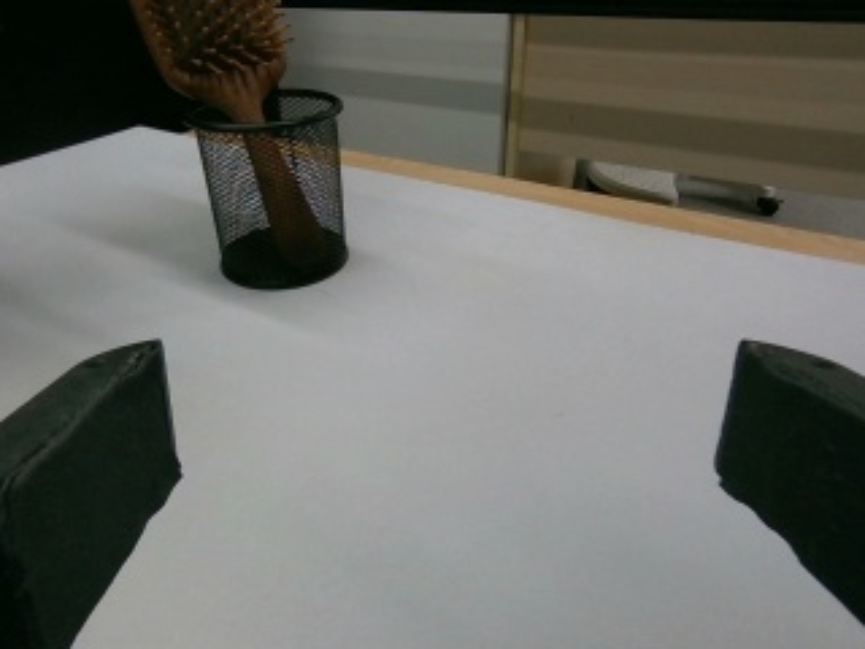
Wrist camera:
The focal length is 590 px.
### gripper aperture needed for the cup? No need to be exact.
about 7 cm

